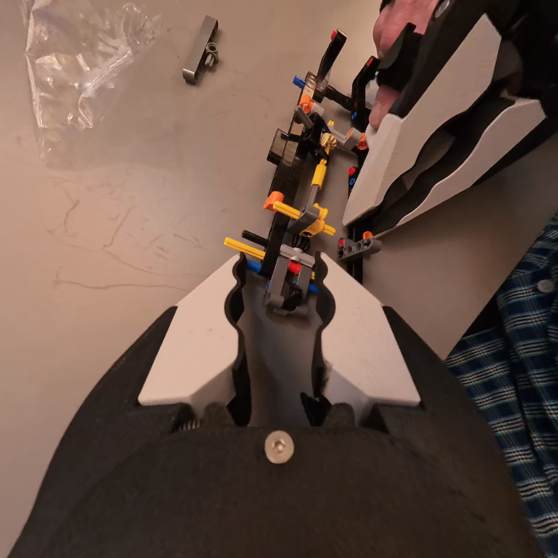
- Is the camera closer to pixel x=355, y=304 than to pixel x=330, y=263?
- Yes.
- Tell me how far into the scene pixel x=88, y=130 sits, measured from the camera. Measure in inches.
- Around 5.9 inches.
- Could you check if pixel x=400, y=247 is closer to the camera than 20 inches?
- Yes.
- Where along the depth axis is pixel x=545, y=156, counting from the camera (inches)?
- Around 8.9 inches.
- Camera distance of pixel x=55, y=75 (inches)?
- Around 6.0 inches.
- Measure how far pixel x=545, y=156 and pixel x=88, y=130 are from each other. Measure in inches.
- Around 15.0 inches.
